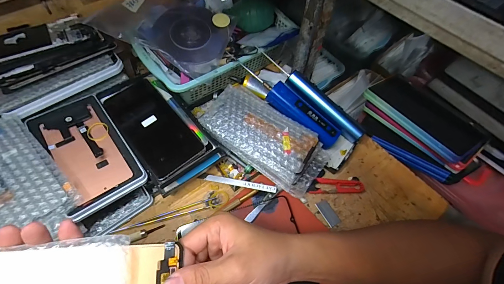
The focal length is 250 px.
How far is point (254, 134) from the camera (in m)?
0.371
